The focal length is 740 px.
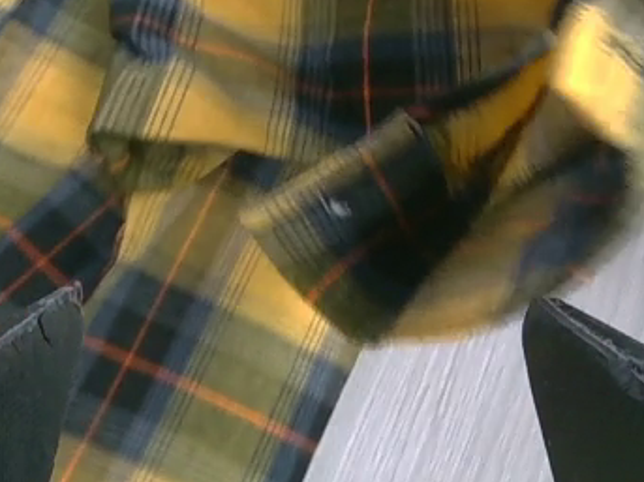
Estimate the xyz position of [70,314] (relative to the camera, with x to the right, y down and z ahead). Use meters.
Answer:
(-0.049, 0.014, 0.145)

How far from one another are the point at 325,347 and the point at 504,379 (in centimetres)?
11.0

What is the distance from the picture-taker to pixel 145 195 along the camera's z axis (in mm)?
326

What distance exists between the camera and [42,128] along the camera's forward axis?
352 mm

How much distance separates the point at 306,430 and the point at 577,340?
226 millimetres

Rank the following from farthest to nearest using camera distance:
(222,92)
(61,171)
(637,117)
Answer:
1. (61,171)
2. (222,92)
3. (637,117)

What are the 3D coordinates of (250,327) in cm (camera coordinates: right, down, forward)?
(-3.3, 3.9, 33.8)

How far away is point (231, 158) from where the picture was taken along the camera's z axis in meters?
0.353

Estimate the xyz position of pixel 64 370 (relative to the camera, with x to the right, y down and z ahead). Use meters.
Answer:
(-0.049, 0.025, 0.141)

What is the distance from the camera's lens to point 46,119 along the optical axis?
1.161ft

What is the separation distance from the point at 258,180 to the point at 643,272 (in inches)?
9.44

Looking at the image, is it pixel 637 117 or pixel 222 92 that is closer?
pixel 637 117

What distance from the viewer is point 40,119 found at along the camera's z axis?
1.158 ft

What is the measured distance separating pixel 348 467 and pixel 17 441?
259mm

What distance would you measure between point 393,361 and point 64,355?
256 millimetres

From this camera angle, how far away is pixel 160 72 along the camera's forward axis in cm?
28.9

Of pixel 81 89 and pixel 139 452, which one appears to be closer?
pixel 139 452

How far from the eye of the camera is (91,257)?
33.1 cm

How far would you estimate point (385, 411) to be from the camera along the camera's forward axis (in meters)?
0.371

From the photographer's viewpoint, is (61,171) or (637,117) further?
(61,171)

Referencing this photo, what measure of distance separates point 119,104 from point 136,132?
0.043ft

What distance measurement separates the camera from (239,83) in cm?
30.8

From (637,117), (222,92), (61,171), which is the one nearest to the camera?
(637,117)
